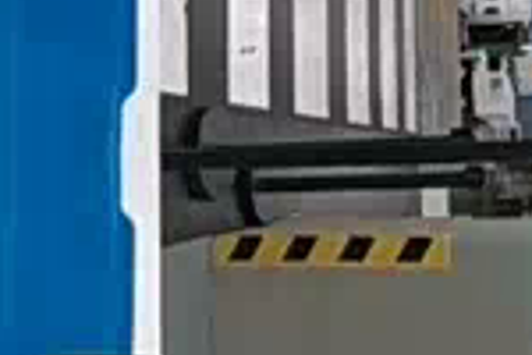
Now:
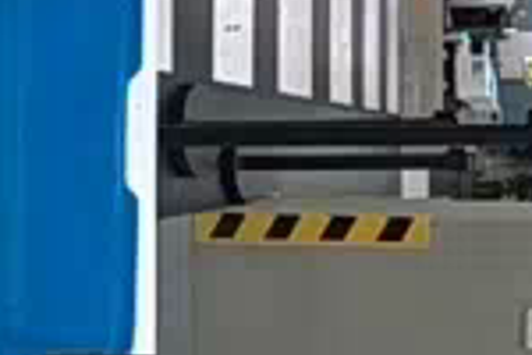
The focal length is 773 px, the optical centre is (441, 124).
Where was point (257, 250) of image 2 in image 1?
[274, 272]
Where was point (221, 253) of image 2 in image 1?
[238, 276]
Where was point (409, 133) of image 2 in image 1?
[427, 151]
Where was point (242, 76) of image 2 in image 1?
[258, 98]
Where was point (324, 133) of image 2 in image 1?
[340, 153]
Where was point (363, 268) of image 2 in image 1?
[381, 288]
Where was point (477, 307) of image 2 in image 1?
[499, 326]
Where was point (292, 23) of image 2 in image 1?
[308, 43]
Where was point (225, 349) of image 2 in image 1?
out of view
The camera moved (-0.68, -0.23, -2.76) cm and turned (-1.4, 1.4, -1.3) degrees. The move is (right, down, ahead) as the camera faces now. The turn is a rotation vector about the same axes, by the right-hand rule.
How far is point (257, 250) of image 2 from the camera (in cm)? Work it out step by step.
Same point in image 1: (274, 272)
Lens distortion: small
Without the rotation = (274, 272) rotated by (1.4, -1.4, 1.3) degrees = (252, 249)
Shift in x = 252 − 257 = -5 px, too small to triangulate
Estimated depth ≈ 256.1 cm
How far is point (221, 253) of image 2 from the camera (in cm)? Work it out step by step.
Same point in image 1: (238, 276)
Lens distortion: small
Without the rotation = (238, 276) rotated by (1.4, -1.4, 1.3) degrees = (215, 253)
Shift in x = 215 − 221 = -6 px, too small to triangulate
Estimated depth ≈ 257.1 cm
